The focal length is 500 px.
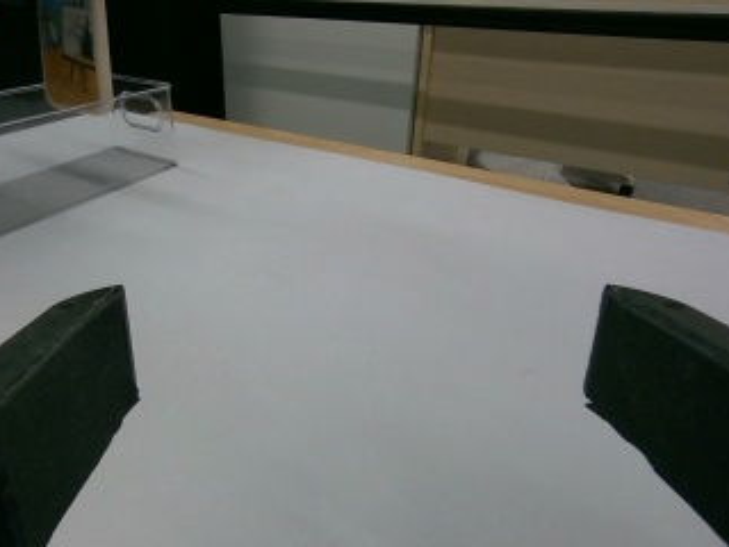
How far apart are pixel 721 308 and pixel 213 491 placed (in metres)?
0.287

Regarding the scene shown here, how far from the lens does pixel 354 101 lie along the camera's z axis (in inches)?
62.40

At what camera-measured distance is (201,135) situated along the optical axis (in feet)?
1.802

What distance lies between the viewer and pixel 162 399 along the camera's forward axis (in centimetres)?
21.0

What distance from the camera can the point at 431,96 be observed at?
150.9 cm

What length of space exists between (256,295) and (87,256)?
0.413 feet

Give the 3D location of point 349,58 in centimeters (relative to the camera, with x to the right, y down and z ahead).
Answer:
(-4.9, -66.5, 152.7)

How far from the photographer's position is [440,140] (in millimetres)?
1564

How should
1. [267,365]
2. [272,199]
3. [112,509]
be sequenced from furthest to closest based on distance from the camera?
[272,199]
[267,365]
[112,509]

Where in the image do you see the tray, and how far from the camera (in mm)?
(5, 181), 325 mm

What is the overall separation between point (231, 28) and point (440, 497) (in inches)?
71.88

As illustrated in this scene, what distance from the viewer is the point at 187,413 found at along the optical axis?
0.205 m

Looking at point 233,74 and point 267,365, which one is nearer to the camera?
point 267,365

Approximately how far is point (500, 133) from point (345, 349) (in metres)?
1.366

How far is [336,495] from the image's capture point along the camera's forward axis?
0.586 feet

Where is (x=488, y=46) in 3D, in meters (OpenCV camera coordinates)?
(0.332, -0.615, 1.377)

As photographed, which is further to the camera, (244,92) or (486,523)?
(244,92)

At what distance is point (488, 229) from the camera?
1.217 ft
